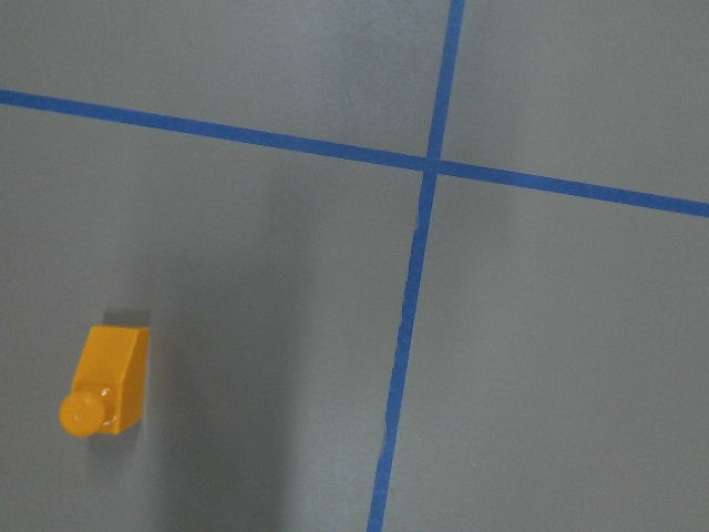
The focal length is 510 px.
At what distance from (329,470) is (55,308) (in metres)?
0.216

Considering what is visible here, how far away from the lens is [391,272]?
35.4cm

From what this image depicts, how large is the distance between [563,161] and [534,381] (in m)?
0.155

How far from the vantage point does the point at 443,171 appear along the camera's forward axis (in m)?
0.357

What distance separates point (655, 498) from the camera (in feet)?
1.158

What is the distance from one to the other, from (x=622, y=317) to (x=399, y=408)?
0.168 m

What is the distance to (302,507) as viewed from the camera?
34.7 centimetres

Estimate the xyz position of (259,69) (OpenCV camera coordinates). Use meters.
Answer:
(-0.067, -0.136, 0.356)

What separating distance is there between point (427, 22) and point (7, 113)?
0.298 m

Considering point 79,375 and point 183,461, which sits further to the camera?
point 183,461

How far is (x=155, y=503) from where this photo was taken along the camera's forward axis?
34.5 cm

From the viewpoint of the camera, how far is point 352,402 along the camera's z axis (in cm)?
35.0

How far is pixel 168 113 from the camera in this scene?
354mm

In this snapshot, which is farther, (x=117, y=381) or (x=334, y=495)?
(x=334, y=495)

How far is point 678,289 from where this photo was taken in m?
0.358

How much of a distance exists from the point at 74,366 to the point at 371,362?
201 millimetres

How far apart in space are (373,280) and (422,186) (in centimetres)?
7.4

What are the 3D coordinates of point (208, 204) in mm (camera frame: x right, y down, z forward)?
(-101, -41, 352)

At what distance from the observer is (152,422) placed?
0.346m

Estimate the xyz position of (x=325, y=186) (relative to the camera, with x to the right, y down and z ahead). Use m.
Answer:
(-0.021, -0.054, 0.355)

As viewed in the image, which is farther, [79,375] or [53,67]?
[53,67]
